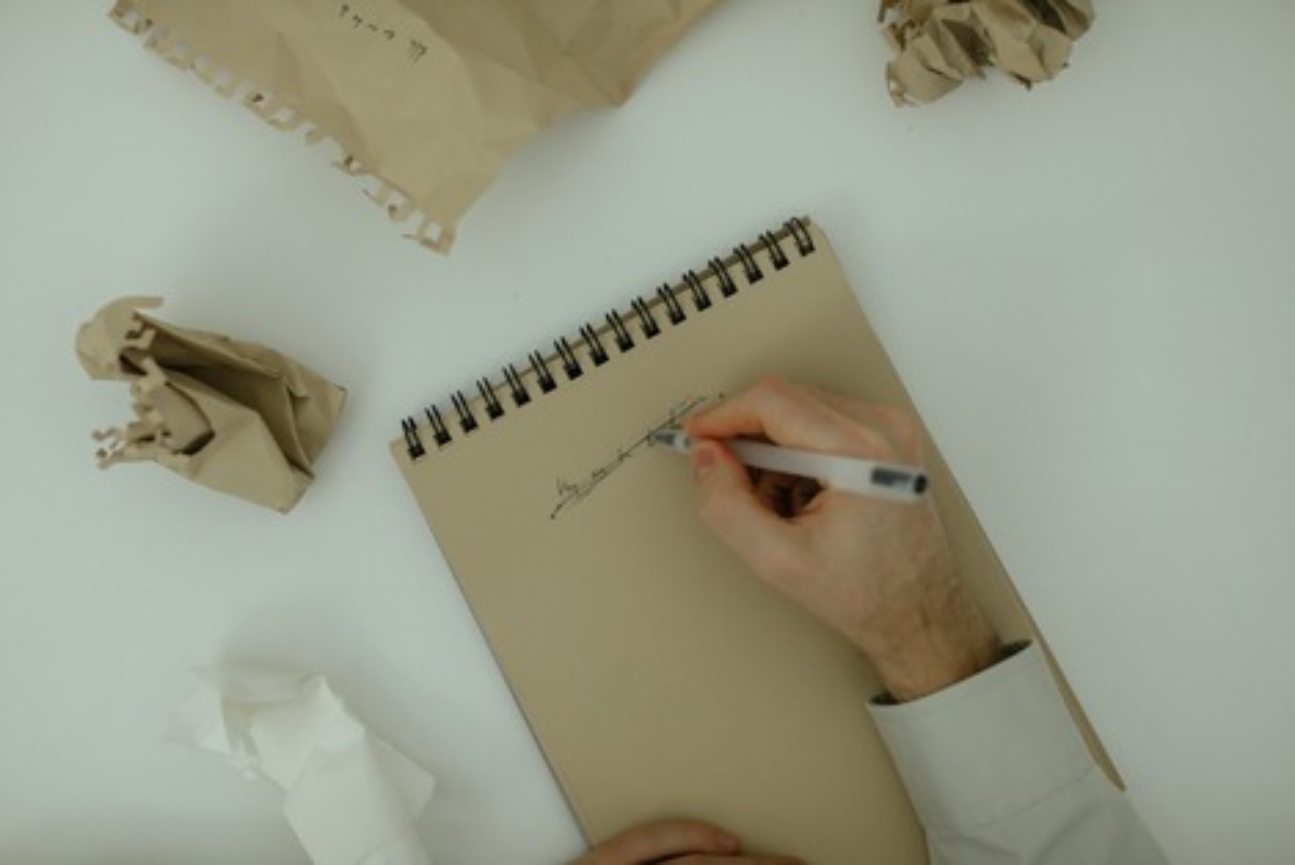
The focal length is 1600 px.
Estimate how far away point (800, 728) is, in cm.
77.1
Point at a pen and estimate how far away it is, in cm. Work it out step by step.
Position in the image: (816, 466)
Edges: (654, 433), (924, 488)
Span in the image = √((924 - 654)² + (488 - 433)²) = 276 px
Real span ≈ 12.0 cm
Distance from the camera = focal length · real span / span in the image = 1600 · 12.0 / 276 = 69.6 cm
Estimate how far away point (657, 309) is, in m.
0.787
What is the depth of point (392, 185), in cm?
74.1
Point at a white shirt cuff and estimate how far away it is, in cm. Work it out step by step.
Position in the image: (985, 745)
Edges: (899, 772), (1070, 717)
Span in the image = √((1070 - 899)² + (772 - 717)²) = 180 px
Real span ≈ 8.3 cm
Distance from the camera = focal length · real span / span in the image = 1600 · 8.3 / 180 = 73.8 cm
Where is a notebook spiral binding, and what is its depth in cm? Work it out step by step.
Position in the image: (604, 340)
Edges: (406, 444), (808, 230)
Span in the image = √((808 - 406)² + (444 - 230)²) = 455 px
Real span ≈ 22.3 cm
Distance from the camera = focal length · real span / span in the image = 1600 · 22.3 / 455 = 78.4 cm
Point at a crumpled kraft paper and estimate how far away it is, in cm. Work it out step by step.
Position in the image: (210, 406)
Edges: (78, 340), (318, 455)
Span in the image = √((318 - 78)² + (455 - 340)²) = 266 px
Real span ≈ 12.1 cm
Distance from the camera = focal length · real span / span in the image = 1600 · 12.1 / 266 = 72.8 cm
